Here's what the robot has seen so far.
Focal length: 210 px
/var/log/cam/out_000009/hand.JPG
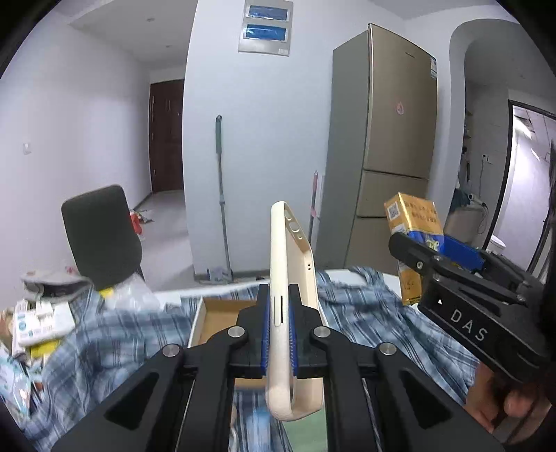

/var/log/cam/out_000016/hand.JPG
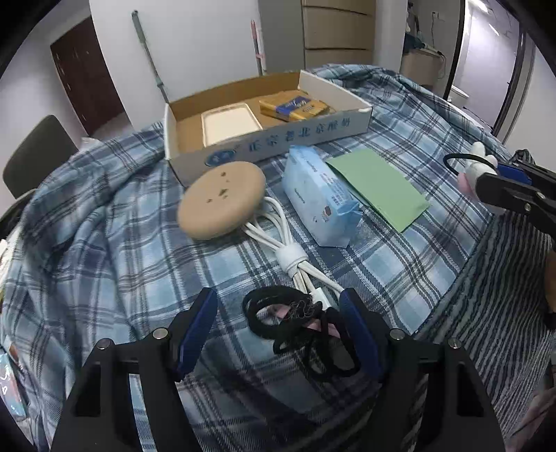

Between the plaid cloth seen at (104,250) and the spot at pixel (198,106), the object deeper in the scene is the spot at pixel (198,106).
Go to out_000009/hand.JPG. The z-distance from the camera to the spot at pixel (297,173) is 1372 mm.
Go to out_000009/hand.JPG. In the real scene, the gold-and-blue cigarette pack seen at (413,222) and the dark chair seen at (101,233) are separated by 1089 mm, point to point.
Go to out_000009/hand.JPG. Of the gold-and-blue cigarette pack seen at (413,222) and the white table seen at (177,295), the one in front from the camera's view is the gold-and-blue cigarette pack.
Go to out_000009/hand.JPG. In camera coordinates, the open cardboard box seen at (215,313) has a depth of 407 mm.
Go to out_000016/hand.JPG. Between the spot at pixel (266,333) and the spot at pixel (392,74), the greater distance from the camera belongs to the spot at pixel (392,74).
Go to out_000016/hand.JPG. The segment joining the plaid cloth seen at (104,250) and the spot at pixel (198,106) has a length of 258 mm.
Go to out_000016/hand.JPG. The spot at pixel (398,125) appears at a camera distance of 242 mm.
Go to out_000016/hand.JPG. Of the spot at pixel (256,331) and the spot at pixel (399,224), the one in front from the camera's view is the spot at pixel (256,331).
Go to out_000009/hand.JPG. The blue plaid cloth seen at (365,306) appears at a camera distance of 430 mm.
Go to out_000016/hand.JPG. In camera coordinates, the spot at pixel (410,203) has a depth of 169 mm.
